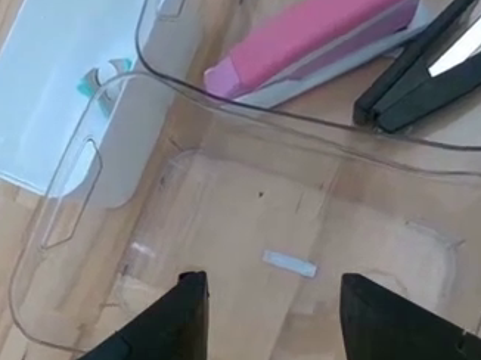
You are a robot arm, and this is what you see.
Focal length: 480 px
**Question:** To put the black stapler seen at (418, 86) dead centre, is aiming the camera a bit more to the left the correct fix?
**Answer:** no

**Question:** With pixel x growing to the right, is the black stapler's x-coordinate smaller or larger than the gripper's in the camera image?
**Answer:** larger

